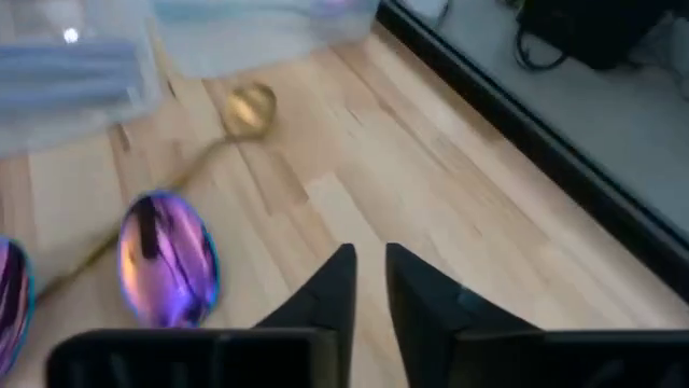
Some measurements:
does the gold spoon at <250, 112> fall within 0.1 meters of gripper tips
Answer: No
does the iridescent purple spoon at <166, 249> fall within 0.047 meters of gripper tips
Answer: No
